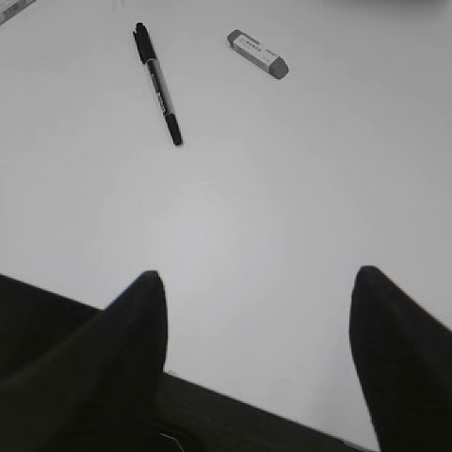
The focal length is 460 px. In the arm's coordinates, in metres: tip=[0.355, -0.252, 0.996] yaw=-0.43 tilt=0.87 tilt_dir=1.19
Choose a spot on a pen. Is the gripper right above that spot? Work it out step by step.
Pen: at (158, 84)
Spot straight below the gripper: (273, 379)
Gap right in the image ≈ -0.095 m
Gap up in the image ≈ 0.248 m
Image right, in the arm's axes = (cos(yaw), sin(yaw)) = (cos(-0.43), sin(-0.43)) = (0.909, -0.417)
Image up, in the arm's axes = (-sin(yaw), cos(yaw)) = (0.417, 0.909)
Move = gap right × image right + gap up × image up = -0.095 × (0.909, -0.417) + 0.248 × (0.417, 0.909) = (0.017, 0.265) m
New position = tip + move = (0.355, -0.252) + (0.017, 0.265) = (0.372, 0.013) m
Distance to move = √(0.017² + 0.265²) = 0.266 m
Lined up (within 0.02 m)? 0.266 ≥ 0.02, so no
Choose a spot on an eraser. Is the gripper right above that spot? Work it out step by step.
Eraser: at (257, 52)
Spot straight below the gripper: (273, 379)
Gap right in the image ≈ -0.008 m
Gap up in the image ≈ 0.280 m
Image right, in the arm's axes = (cos(yaw), sin(yaw)) = (cos(-0.43), sin(-0.43)) = (0.909, -0.417)
Image up, in the arm's axes = (-sin(yaw), cos(yaw)) = (0.417, 0.909)
Move = gap right × image right + gap up × image up = -0.008 × (0.909, -0.417) + 0.280 × (0.417, 0.909) = (0.109, 0.258) m
New position = tip + move = (0.355, -0.252) + (0.109, 0.258) = (0.464, 0.006) m
Distance to move = √(0.109² + 0.258²) = 0.280 m
Lined up (within 0.02 m)? 0.280 ≥ 0.02, so no
